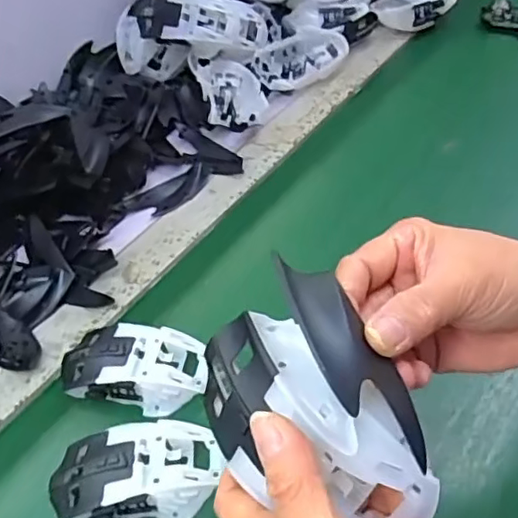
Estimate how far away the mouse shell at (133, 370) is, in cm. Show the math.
Endpoints: (66, 353), (204, 390)
True span: about 10.8 cm
Span in pixels = sqrt((204 - 66)^2 + (390 - 353)^2) = 143 px
Focal length: about 590 px
Distance = focal length * true span / span in pixels = 590 * 10.8 / 143 = 44.6 cm
